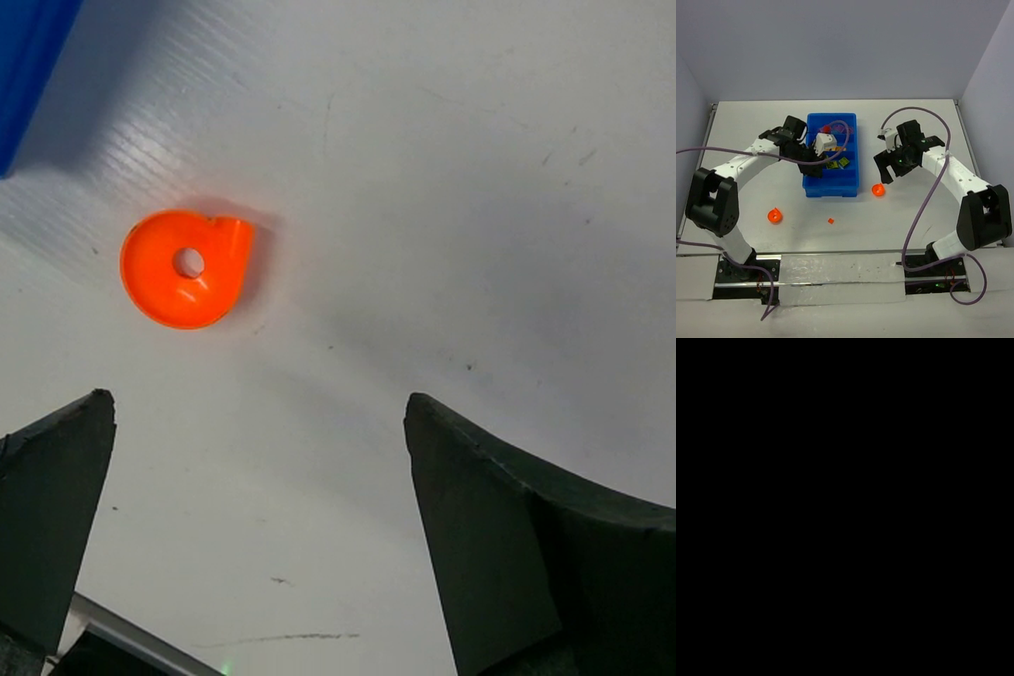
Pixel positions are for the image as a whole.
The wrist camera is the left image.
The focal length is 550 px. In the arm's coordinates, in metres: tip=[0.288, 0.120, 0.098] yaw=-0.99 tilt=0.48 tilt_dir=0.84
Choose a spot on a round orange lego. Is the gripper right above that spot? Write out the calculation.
Round orange lego: pixel (184, 269)
Going straight down, the gripper lands at: (294, 296)
Error right in the image ~ -0.044 m
Error up in the image ~ 0.011 m
Image right, in the arm's axes = (cos(yaw), sin(yaw)) = (cos(-0.99), sin(-0.99)) = (0.549, -0.836)
Image up, in the arm's axes = (-sin(yaw), cos(yaw)) = (0.836, 0.549)
Move = error right * image right + error up * image up = -0.044 * (0.549, -0.836) + 0.011 * (0.836, 0.549) = (-0.015, 0.043) m
Goal = tip + move = (0.288, 0.120) + (-0.015, 0.043) = (0.273, 0.163) m
Distance to move = sqrt((-0.015)**2 + 0.043**2) = 0.046 m
Lined up (within 0.02 m)? 0.046 >= 0.02, so no
